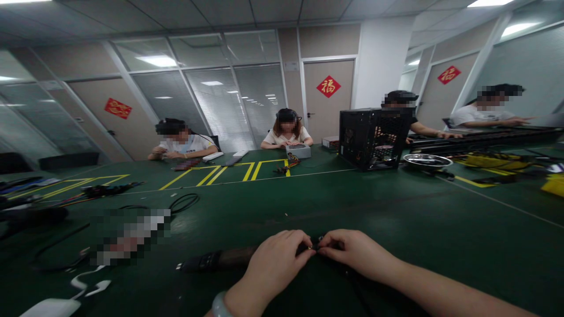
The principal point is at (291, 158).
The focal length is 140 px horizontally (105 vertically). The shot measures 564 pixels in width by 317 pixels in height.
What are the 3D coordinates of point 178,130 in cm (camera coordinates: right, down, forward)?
(-100.1, -32.4, 120.3)

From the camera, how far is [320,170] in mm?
702

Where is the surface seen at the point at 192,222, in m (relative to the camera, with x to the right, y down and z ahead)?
(-0.304, 0.265, 0.415)

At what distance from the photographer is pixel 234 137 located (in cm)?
422.3

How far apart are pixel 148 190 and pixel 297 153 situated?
31.43 inches

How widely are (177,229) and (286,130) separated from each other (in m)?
1.10

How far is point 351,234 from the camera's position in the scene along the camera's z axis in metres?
0.27

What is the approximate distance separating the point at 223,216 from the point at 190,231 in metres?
0.09

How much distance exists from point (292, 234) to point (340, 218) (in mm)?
184

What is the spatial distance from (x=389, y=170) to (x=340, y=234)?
0.53m

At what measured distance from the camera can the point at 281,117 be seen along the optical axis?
118.4cm

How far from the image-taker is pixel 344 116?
0.71 meters

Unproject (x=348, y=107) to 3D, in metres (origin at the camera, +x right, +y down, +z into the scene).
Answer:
(1.142, -1.354, 2.763)

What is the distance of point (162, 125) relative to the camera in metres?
1.12

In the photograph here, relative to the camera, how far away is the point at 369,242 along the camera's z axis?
24.6 centimetres

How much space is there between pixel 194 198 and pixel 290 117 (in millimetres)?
1012

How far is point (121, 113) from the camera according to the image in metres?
2.72

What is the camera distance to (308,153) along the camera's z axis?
2.890 ft
